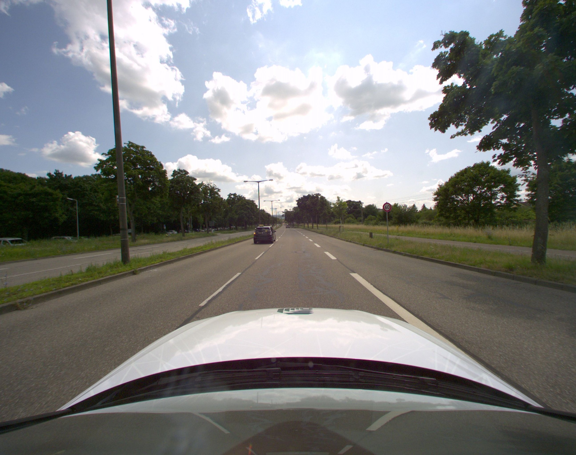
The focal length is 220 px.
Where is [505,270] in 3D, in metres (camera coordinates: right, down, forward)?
(6.69, 1.36, 6.75)

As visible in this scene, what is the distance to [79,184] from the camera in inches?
1687

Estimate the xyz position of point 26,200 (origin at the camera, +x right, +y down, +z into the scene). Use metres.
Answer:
(-35.98, -3.46, 29.24)

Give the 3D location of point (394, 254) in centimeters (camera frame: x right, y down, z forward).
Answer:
(558, 151, 1169)

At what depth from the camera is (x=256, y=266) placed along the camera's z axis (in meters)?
8.27

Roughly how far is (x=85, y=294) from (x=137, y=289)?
3.45ft

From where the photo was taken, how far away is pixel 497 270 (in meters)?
6.81

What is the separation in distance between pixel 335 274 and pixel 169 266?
6.50 metres

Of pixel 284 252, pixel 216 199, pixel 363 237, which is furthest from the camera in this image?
pixel 216 199

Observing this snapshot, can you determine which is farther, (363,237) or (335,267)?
(363,237)

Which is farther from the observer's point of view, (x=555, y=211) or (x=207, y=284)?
(x=555, y=211)

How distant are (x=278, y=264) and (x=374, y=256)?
515 centimetres

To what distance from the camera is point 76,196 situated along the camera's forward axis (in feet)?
140

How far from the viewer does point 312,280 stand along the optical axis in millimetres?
6108

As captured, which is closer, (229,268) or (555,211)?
(229,268)

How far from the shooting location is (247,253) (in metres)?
12.6

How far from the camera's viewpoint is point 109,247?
20.8m

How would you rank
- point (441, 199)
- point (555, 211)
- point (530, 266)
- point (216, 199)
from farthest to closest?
point (216, 199), point (441, 199), point (555, 211), point (530, 266)

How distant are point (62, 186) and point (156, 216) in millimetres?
23549

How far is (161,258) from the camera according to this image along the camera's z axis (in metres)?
9.20

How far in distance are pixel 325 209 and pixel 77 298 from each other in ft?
132

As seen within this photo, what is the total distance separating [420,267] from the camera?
803 centimetres

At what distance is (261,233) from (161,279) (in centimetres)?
1179
